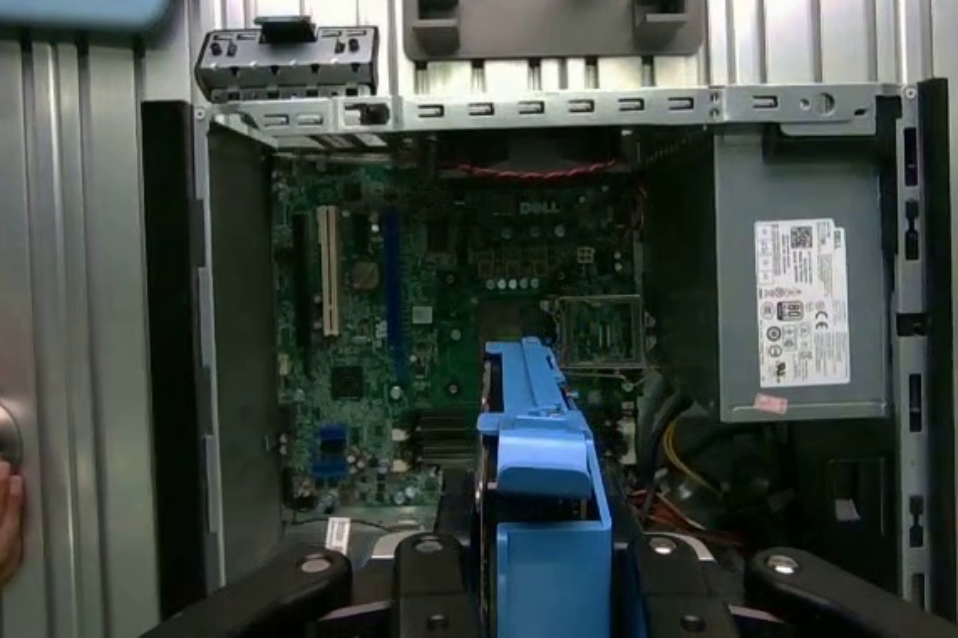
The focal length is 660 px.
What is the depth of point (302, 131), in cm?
29.1
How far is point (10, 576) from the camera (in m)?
0.466
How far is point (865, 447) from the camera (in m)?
0.311
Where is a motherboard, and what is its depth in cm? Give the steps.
Position in the image: (409, 268)
Endpoints: (279, 334), (646, 322)
Size in the image = √((646 - 279)² + (334 - 322)²) = 367 px
True size ≈ 24.6 cm
Depth = focal length × true size / size in the image = 660 × 24.6 / 367 = 44.2 cm
